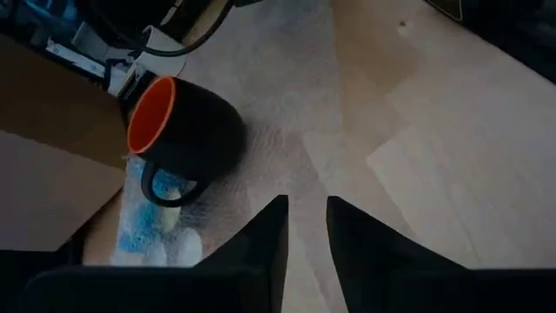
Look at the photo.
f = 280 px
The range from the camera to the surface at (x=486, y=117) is 187 millimetres.
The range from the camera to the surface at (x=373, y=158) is 230 millimetres.
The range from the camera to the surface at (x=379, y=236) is 72 millimetres.
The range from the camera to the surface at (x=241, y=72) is 403 millimetres.
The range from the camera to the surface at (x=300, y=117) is 299 millimetres.
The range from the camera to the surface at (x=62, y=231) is 552 millimetres.
